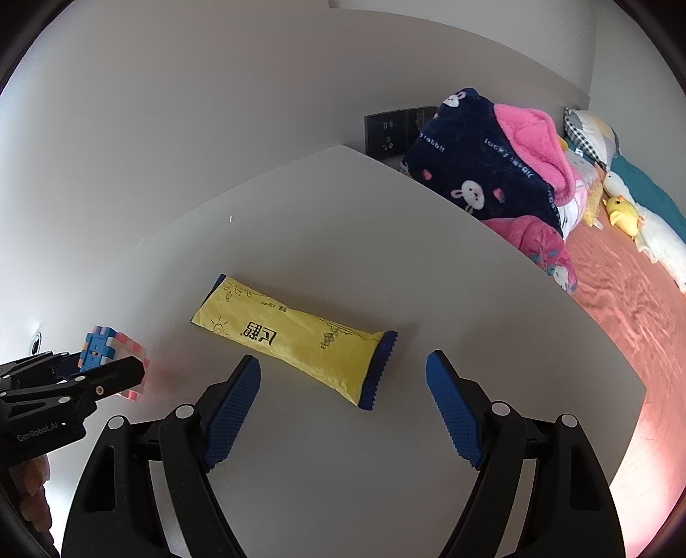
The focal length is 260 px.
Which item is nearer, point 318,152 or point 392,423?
point 392,423

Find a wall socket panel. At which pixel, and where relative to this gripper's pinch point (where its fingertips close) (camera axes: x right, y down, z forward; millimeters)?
[388, 133], offset (72, -291, 244)

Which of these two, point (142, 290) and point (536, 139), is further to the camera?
point (536, 139)

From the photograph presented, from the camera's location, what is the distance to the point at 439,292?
18.3 cm

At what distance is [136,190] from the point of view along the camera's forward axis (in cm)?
21.9

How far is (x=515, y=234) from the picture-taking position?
0.854 ft

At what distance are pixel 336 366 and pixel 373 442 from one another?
0.049m

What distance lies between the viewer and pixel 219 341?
17.1cm

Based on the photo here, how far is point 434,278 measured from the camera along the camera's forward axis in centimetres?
19.1

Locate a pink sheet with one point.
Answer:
[635, 292]

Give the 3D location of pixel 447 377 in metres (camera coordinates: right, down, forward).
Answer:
(0.040, 0.034, 0.092)

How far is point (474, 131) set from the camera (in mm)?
294

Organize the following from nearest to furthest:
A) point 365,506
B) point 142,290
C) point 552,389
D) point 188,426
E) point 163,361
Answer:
1. point 188,426
2. point 365,506
3. point 552,389
4. point 163,361
5. point 142,290

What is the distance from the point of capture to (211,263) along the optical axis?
0.219 m

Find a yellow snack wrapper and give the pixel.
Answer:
[291, 336]

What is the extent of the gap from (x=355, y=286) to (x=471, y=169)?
0.268 m

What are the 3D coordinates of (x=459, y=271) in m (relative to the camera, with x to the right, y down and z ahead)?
(0.091, -0.014, 0.193)

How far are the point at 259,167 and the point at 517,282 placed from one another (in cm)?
32.2

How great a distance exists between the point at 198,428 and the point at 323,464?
8.4cm

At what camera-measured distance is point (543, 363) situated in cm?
14.0
